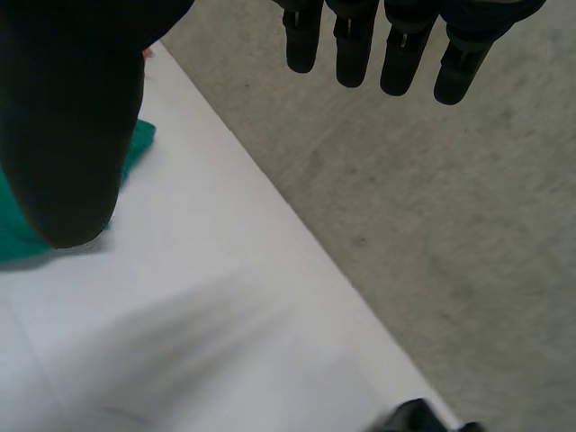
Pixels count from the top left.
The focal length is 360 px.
**Is the spot at pixel (192, 54) less than 78 inches away from where the picture was taken?**
yes

**Locate the towel with one point.**
(17, 226)

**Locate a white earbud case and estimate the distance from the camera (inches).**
no white earbud case in this image

**Please determine how far apart the spot at pixel (459, 279) and the spot at pixel (418, 299) are.**
3.2 inches

